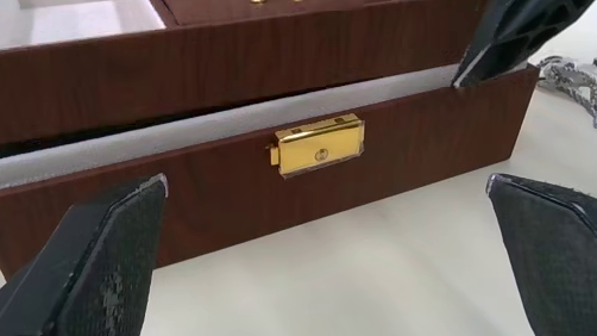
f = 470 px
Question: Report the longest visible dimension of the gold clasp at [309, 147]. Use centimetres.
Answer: I'd put the gold clasp at [309, 147] at 3.5 centimetres.

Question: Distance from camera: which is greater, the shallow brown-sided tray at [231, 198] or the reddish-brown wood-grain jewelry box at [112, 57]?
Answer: The farther one is the shallow brown-sided tray.

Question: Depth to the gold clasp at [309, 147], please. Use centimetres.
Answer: I'd say 16.5 centimetres.

